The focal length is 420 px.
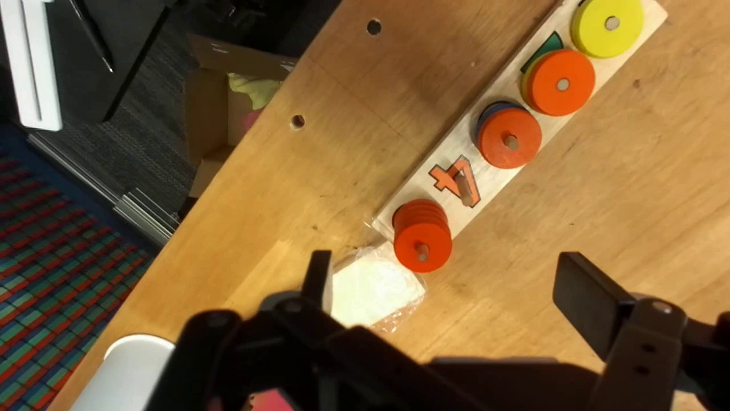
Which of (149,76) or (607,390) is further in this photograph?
(149,76)

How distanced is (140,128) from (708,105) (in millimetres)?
1310

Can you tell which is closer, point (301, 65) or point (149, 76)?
point (301, 65)

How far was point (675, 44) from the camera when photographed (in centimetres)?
25.8

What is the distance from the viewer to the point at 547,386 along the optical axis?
8.8 centimetres

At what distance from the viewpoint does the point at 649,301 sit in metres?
0.12

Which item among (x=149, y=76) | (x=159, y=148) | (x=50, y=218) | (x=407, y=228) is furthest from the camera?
(x=159, y=148)

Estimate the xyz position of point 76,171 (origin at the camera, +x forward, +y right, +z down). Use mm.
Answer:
(1292, -900, -112)

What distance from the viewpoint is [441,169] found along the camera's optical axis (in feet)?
0.93

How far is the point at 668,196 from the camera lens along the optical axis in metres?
0.29

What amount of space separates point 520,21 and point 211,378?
0.860 ft

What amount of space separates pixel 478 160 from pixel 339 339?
0.692 feet

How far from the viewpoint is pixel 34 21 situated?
1.265ft

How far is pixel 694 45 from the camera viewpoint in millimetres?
257

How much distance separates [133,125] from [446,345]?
3.941 ft

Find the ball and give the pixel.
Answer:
[270, 402]

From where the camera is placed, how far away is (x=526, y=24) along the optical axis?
260mm

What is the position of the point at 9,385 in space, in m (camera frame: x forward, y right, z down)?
(0.754, -0.644, 0.319)
